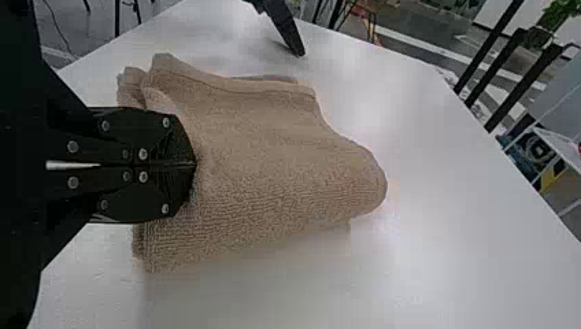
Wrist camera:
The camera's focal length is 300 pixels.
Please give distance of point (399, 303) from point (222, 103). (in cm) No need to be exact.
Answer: Estimated: 24cm.
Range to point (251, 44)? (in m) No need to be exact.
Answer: Point (251, 44) sits about 0.50m away.
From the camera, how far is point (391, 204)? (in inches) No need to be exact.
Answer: Looks like 12in.
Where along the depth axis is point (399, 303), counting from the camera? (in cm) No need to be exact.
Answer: About 21cm.
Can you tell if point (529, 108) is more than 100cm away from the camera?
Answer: Yep.
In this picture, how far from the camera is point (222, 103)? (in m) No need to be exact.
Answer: 0.30m from the camera.
